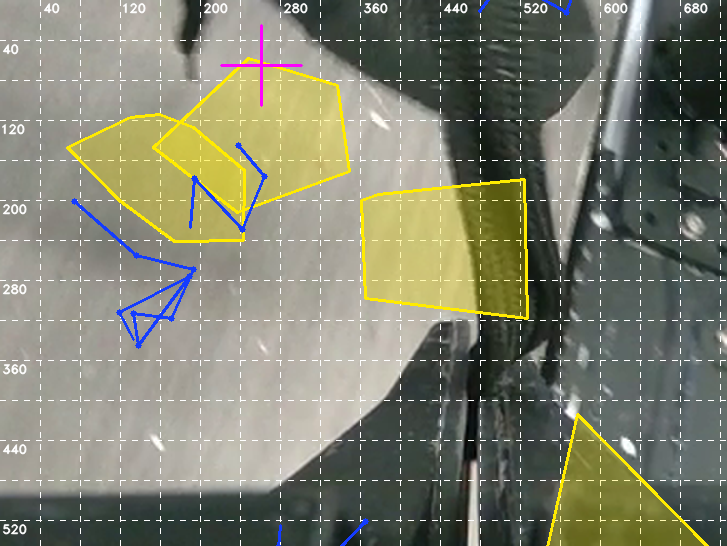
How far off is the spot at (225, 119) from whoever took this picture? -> ~38.0 centimetres.
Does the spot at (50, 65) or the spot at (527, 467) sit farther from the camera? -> The spot at (50, 65).
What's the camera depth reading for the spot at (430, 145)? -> ~40.4 centimetres.
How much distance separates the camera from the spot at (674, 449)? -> ~38.6 centimetres.
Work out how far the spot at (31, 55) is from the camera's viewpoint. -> ~36.6 centimetres.
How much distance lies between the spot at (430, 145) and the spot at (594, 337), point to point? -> ~10.9 centimetres.
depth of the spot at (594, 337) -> ~39.4 centimetres.
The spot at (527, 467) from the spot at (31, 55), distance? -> ~32.8 centimetres.
